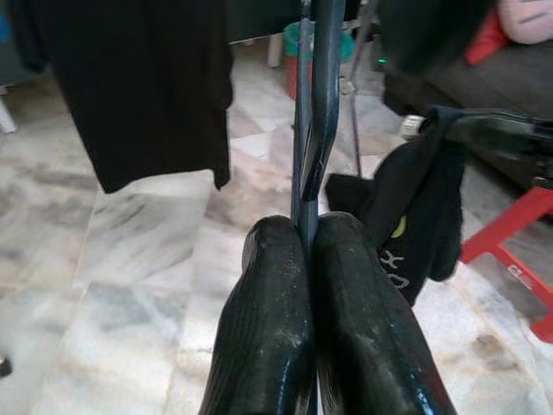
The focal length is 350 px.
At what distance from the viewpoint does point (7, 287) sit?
86.8 cm

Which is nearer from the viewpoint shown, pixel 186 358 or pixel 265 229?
pixel 265 229

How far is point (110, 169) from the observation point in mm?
850

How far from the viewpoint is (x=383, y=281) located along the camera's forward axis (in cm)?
6.7

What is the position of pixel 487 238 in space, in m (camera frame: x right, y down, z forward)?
(0.607, 0.090, 1.019)

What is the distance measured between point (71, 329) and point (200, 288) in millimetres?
313

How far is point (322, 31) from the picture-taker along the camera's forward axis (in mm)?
70

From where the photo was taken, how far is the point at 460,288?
1022 millimetres

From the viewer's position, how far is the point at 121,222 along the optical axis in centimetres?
101.6

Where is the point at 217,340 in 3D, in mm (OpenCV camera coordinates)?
(-12, 24, 64)

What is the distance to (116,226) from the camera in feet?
3.307

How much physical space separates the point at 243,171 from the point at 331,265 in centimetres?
113.6

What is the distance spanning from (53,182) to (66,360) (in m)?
0.565

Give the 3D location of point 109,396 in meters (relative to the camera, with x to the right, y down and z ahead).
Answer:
(-0.371, 0.408, 0.749)

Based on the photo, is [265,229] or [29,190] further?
[29,190]

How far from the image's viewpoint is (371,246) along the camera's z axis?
0.258ft

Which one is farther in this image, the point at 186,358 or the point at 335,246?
the point at 186,358

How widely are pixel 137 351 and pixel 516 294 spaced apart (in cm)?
105.3

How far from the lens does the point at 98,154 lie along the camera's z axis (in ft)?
2.672

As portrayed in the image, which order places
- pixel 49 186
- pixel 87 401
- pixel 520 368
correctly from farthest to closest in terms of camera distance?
pixel 49 186
pixel 520 368
pixel 87 401

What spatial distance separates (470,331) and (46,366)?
3.444 ft

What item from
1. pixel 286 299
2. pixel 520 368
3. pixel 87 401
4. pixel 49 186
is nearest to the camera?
pixel 286 299

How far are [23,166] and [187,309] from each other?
29.36 inches
